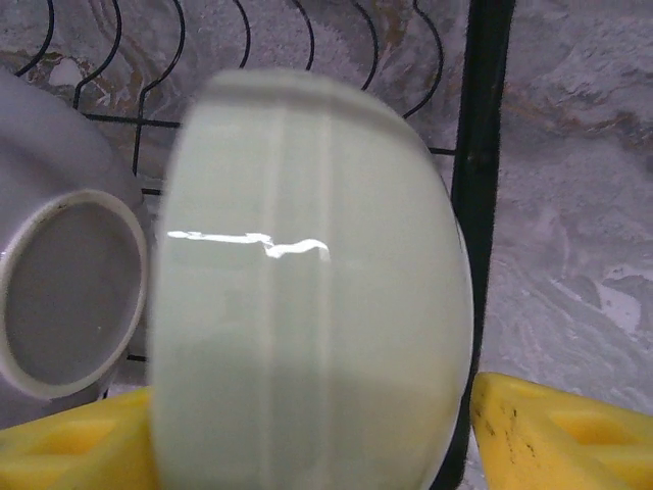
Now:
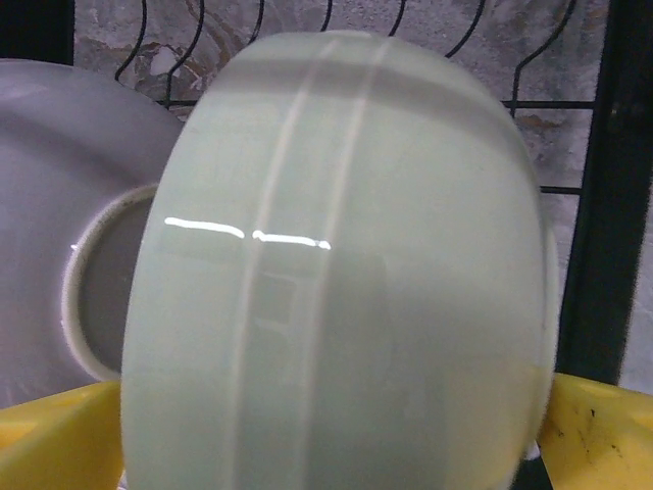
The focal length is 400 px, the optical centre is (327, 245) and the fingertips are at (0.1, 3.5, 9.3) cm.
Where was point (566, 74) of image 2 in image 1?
[435, 128]
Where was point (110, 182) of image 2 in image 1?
[47, 185]
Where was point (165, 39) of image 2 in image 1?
[69, 51]
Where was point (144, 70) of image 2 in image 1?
[41, 79]
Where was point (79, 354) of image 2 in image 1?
[5, 367]
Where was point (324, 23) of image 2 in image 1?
[243, 61]
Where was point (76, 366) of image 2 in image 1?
[3, 382]
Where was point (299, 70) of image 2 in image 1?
[272, 95]
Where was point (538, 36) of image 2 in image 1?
[414, 96]
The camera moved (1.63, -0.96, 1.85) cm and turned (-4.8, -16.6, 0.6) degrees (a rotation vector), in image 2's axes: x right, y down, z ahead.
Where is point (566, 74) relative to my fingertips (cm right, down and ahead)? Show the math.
In image 1: (435, 128)
Lens distortion: small, but the shift is too small to rely on once the turn is undone
Depth ≈ 18.7 cm
Right of the camera ≈ 11.3 cm
Down from the camera ≈ -8.1 cm
From the fingertips = (right, down, depth) - fingertips = (11.3, -8.1, 18.7) - (0.1, 3.5, 9.3) = (11.2, -11.6, 9.4) cm
Between the fingers? no
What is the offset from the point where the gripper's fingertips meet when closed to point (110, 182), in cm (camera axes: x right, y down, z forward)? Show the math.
In image 1: (47, 185)
Lens distortion: small
With the camera's turn undone = (47, 185) rotated by (4.8, 16.6, -0.6) degrees = (191, 163)
Shift in x = 191 - 110 = 81 px
Pixels from centre = 191 - 327 = -136 px
Depth = (focal length · move right - pixels from centre · move ahead) / shift = (400 · 1.63 - (-136) · 1.85) / 81 = (652 - (-251.6)) / 81 = 903.6 / 81 = 11.2 cm
Right of the camera = (x - centre x) · depth / focal length = (110 - 327) · 11.2 / 400 = -6.1 cm
Down from the camera = (y - centre y) · depth / focal length = (182 - 245) · 11.2 / 400 = -1.8 cm
From the fingertips = (right, down, depth) - fingertips = (-6.1, -1.8, 11.2) - (0.1, 3.5, 9.3) = (-6.2, -5.3, 1.9) cm
Between the fingers? no
